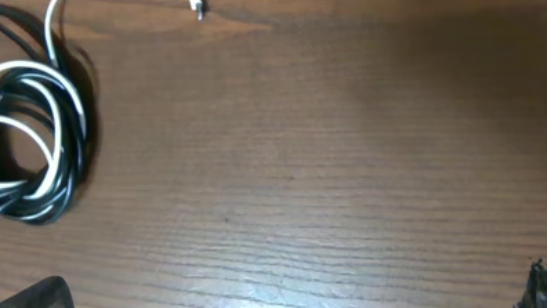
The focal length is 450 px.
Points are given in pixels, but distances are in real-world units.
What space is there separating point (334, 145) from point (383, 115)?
3.0 centimetres

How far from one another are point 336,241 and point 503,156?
0.095m

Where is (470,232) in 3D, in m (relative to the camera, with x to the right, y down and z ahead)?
(0.100, 0.040, 0.222)

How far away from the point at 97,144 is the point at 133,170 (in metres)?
0.029

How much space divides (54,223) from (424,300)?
0.729 feet

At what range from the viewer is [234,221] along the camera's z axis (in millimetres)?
252

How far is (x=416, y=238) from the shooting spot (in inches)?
8.99

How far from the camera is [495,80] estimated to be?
223 mm

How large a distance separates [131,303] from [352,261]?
0.132 metres

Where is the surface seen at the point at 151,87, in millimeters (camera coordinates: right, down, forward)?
(-72, -39, 269)

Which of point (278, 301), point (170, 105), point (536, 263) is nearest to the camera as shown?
point (536, 263)

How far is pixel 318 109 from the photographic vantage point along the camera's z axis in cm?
24.4

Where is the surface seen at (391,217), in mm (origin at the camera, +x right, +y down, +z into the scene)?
(62, 33, 232)

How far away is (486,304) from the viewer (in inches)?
8.61

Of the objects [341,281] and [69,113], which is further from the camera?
[69,113]

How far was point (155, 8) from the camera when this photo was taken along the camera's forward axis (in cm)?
27.1

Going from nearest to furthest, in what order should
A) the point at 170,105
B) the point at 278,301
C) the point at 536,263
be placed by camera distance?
the point at 536,263 → the point at 278,301 → the point at 170,105

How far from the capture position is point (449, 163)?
226mm

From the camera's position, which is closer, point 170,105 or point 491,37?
point 491,37

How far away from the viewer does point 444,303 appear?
8.80 inches

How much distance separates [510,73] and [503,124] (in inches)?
1.03

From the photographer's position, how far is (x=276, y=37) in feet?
0.827

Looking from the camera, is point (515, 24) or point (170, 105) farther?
point (170, 105)
